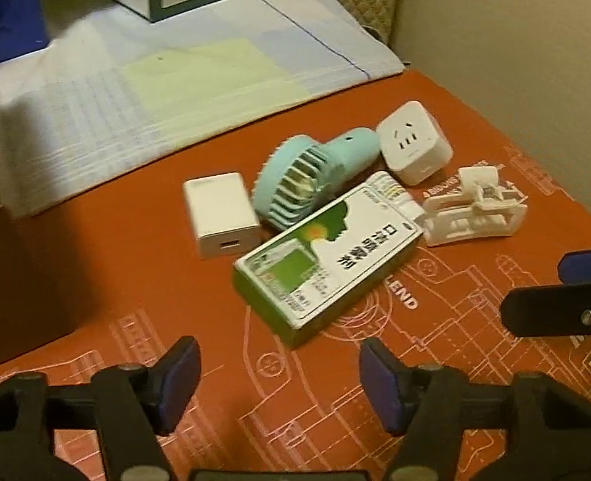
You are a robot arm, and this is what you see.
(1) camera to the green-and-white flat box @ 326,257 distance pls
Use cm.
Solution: 26.0 centimeters
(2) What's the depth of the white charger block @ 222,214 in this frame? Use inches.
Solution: 11.0 inches
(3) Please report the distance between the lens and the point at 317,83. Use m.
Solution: 0.416 meters
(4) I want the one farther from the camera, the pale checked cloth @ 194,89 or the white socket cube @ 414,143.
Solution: The pale checked cloth
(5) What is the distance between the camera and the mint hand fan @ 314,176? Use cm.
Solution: 27.1 centimeters
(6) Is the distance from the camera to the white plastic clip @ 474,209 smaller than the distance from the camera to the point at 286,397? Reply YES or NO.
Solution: NO
